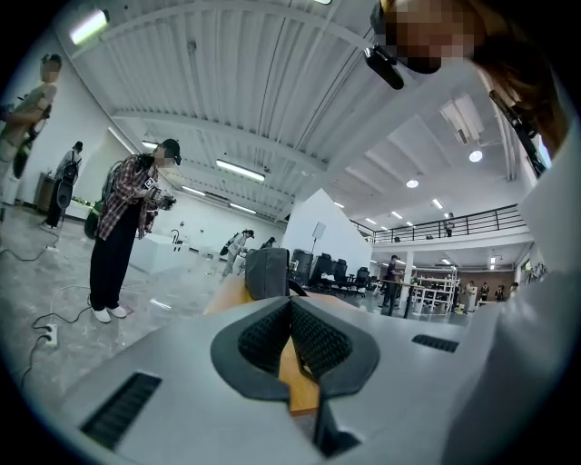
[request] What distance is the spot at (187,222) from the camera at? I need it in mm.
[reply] About 4235 mm from the camera.
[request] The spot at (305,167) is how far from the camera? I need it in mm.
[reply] About 2721 mm from the camera.
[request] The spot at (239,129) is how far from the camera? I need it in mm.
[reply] The depth is 2022 mm.
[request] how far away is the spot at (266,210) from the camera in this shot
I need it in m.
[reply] Around 4.933 m.
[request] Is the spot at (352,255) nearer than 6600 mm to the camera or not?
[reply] yes
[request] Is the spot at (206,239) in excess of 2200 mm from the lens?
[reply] yes
